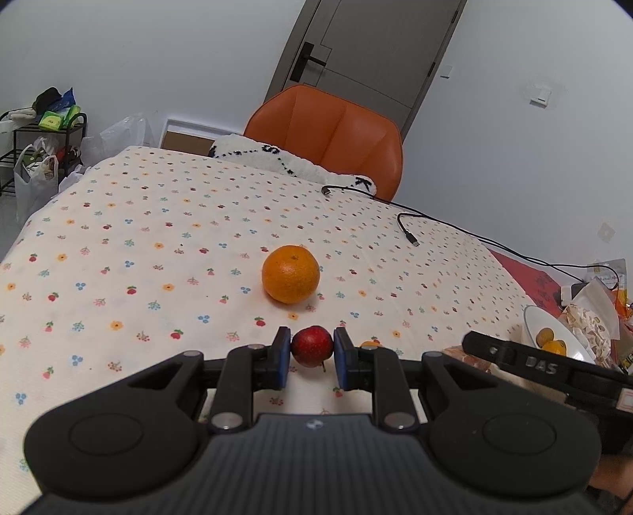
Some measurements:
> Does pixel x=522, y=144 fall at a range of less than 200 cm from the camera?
yes
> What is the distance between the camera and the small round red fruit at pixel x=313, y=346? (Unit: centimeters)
about 13.8 cm
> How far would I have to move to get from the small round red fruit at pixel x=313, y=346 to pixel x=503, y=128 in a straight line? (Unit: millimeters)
about 1381 mm
